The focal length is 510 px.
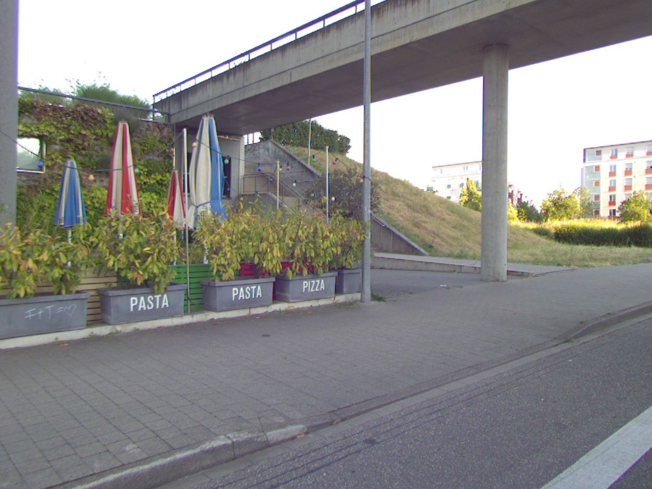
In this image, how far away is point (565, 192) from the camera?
2828 inches

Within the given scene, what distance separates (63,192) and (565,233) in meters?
33.5

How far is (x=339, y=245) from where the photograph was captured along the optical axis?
8462 mm

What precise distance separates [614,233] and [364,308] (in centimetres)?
3138

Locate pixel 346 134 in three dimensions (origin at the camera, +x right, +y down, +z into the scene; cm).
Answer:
(124, -659, 3164)

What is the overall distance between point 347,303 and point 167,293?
3.11 m

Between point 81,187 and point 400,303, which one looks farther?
point 81,187

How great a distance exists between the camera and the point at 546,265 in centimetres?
1586

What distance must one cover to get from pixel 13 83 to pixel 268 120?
14.2 meters

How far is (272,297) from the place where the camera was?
7872 millimetres

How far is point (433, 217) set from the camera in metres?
25.2

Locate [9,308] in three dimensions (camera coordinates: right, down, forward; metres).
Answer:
(-3.43, 0.66, 5.55)

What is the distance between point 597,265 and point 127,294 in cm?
1486

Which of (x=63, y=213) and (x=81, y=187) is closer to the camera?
(x=63, y=213)

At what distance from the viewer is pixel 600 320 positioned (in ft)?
24.6

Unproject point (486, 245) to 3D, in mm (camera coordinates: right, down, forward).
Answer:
(3882, 8, 12541)

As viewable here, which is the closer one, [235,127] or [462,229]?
[235,127]

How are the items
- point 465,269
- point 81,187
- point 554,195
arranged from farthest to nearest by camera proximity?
point 554,195, point 81,187, point 465,269

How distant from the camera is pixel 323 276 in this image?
27.8ft

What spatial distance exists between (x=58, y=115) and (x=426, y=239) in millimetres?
14856

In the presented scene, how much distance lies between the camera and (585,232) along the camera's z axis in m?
35.3

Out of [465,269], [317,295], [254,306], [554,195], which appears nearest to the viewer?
[254,306]

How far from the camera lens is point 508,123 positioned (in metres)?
12.3
